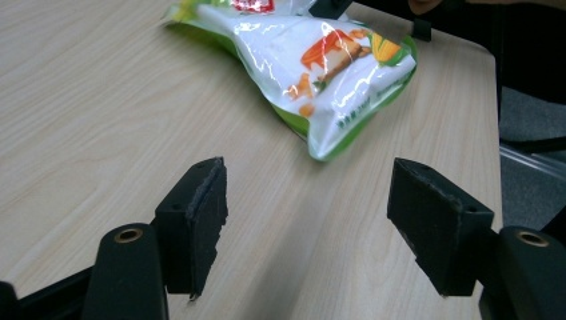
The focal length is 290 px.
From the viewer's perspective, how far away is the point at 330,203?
0.177 metres

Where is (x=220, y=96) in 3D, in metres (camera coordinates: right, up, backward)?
(-0.047, 0.048, -0.220)

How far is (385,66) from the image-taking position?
195 millimetres

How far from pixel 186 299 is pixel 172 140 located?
9.9 cm

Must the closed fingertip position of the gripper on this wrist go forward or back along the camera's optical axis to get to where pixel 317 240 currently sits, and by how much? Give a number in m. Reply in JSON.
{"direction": "forward", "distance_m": 0.048}

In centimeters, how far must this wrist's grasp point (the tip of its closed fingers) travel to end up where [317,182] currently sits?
7.3

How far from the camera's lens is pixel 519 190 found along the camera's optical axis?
40.20 inches

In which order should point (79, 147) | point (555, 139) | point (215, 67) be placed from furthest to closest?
point (555, 139)
point (215, 67)
point (79, 147)

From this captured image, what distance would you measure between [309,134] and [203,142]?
0.070 m

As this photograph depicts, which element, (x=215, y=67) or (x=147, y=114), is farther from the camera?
(x=215, y=67)

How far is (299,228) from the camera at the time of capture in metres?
0.164

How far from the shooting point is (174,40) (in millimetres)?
255

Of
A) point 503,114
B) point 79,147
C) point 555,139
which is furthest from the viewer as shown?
point 503,114

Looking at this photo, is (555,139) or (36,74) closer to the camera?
(36,74)

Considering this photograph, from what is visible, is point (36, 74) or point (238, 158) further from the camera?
point (36, 74)

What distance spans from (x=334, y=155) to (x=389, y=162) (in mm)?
46

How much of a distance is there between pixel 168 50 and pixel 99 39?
5.8 cm

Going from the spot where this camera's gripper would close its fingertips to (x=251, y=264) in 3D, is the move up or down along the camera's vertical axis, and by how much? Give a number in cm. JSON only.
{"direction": "down", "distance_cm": 4.6}

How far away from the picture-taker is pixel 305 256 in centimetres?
15.5

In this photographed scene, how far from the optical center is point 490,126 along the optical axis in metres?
0.242

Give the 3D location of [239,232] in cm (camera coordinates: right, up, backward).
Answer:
(-2.4, -4.0, -15.9)

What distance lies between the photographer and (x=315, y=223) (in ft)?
0.550

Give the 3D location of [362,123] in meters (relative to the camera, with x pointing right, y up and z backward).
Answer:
(0.052, 0.024, -0.192)

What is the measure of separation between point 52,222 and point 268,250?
0.113 meters

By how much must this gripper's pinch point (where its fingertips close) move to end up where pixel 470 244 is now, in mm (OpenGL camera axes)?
(36, -13, 44)

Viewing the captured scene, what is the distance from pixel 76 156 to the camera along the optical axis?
17.3cm

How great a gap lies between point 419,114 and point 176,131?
0.190m
